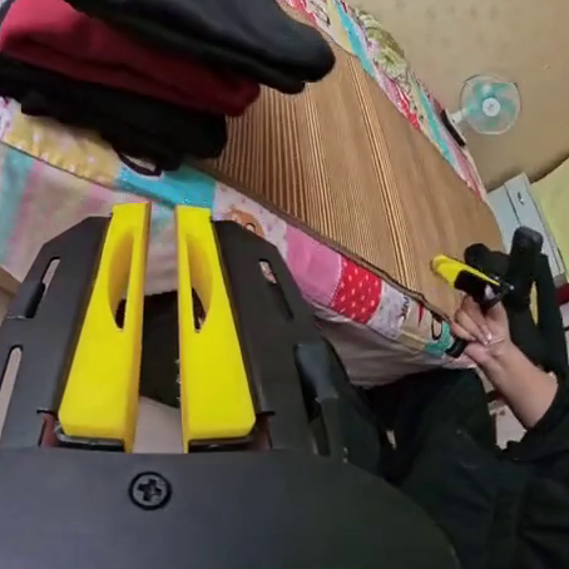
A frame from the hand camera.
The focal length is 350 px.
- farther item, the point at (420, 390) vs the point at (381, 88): point at (381, 88)
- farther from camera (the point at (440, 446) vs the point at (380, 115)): point at (380, 115)
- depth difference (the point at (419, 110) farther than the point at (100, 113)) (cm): 132
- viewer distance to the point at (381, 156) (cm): 87
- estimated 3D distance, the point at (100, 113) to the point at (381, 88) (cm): 121
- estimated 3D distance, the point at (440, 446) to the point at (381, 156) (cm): 71
